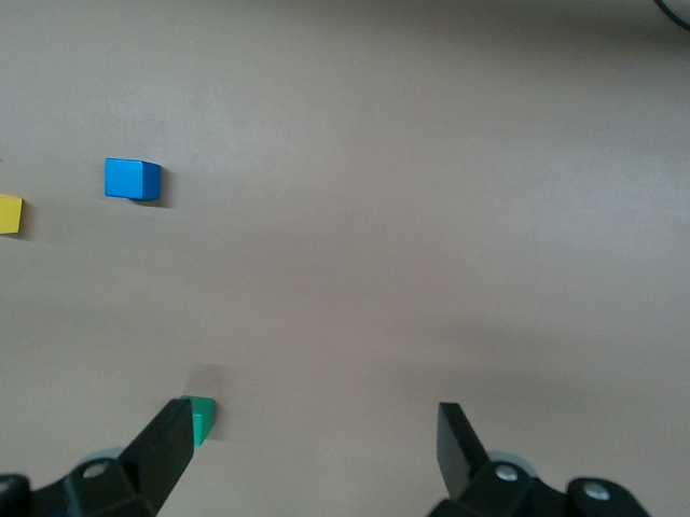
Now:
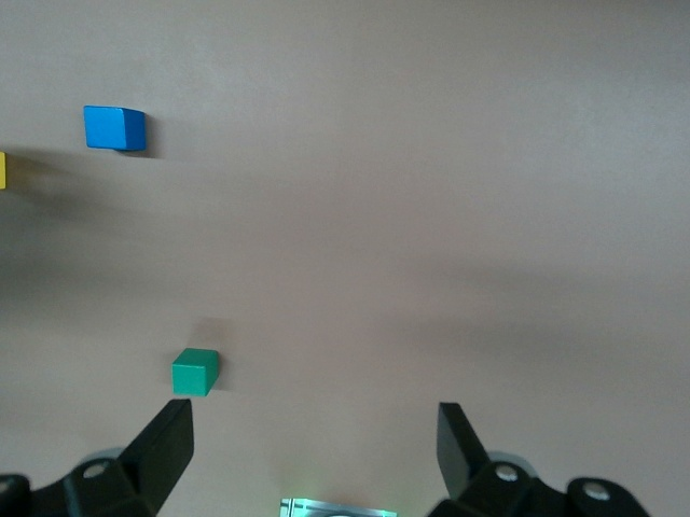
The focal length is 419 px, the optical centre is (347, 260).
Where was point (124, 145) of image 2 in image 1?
[140, 195]
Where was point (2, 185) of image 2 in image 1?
[15, 229]
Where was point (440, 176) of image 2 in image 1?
[436, 232]
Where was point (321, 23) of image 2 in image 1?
[330, 92]
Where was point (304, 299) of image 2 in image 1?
[304, 348]
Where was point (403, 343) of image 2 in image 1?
[400, 393]
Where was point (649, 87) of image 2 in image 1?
[624, 158]
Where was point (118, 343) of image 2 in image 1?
[113, 388]
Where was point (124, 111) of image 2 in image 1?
[143, 164]
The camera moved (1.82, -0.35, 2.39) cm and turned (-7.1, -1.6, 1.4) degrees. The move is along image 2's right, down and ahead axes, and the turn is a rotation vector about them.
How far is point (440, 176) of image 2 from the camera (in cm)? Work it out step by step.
In image 1: (436, 232)
Lens distortion: small
Corrected for the turn = (436, 232) rotated by (7.1, 1.6, -1.4) degrees = (449, 176)
Parallax in x = 449 - 440 = 9 px, too small to triangulate
Estimated depth ~ 55.7 cm
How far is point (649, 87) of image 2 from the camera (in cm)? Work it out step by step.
In image 1: (624, 158)
Lens distortion: small
Corrected for the turn = (624, 158) rotated by (7.1, 1.6, -1.4) degrees = (650, 91)
Parallax in y = 91 - 87 = 4 px, too small to triangulate
Estimated depth ~ 52.2 cm
